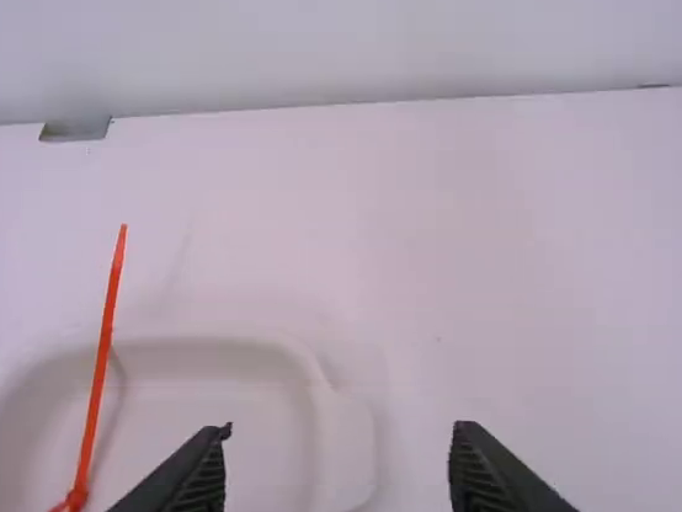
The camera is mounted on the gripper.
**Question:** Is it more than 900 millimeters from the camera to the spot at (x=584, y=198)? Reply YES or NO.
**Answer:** NO

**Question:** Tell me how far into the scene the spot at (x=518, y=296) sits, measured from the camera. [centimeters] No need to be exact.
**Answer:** around 34 centimeters

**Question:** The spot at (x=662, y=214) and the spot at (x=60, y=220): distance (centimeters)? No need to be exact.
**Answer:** around 49 centimeters

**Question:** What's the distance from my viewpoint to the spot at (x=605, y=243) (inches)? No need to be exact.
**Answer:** around 15 inches

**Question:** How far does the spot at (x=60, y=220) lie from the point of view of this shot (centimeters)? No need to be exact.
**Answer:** around 40 centimeters

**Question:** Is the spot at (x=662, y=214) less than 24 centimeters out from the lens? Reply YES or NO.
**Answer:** NO

